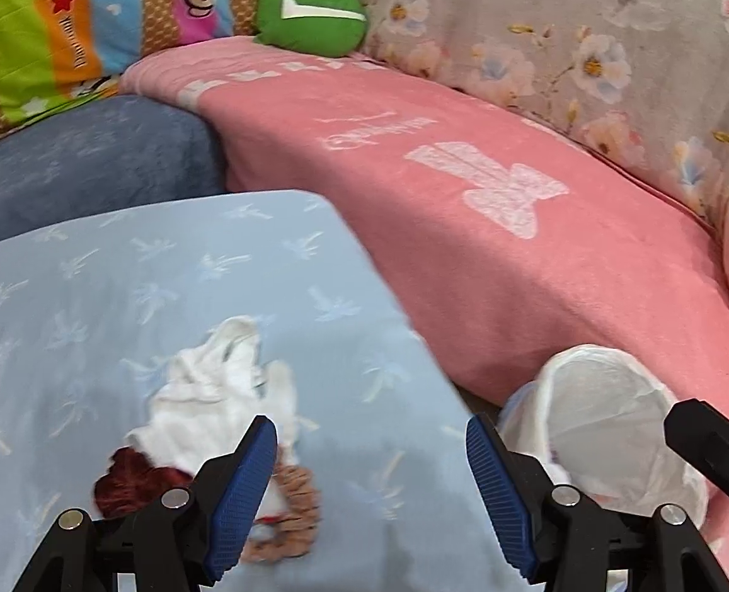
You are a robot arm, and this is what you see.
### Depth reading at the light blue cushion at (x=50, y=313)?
278 mm

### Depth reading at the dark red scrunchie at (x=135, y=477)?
177 mm

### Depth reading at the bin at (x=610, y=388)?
380 mm

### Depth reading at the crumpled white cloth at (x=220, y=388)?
235 mm

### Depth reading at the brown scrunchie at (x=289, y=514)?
203 mm

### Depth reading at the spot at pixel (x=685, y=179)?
691 mm

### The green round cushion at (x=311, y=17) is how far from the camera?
942 mm

